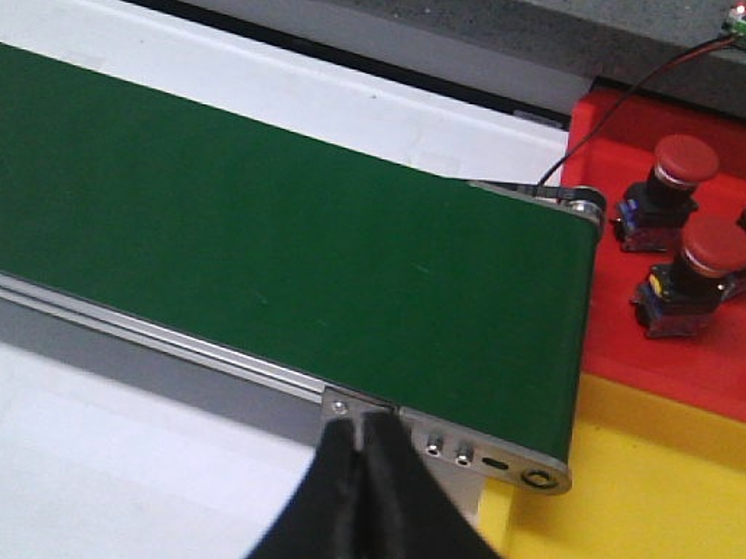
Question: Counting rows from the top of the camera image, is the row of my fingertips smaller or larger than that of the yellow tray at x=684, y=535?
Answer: smaller

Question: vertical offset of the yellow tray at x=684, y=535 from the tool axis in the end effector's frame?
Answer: 178 mm down

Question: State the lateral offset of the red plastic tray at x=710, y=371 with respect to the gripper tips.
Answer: 205 mm to the right

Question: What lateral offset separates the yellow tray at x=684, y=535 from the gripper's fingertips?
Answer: 162 mm to the right

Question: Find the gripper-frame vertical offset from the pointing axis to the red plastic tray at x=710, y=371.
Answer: 129 mm down

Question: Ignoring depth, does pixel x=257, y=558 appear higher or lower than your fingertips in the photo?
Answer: lower

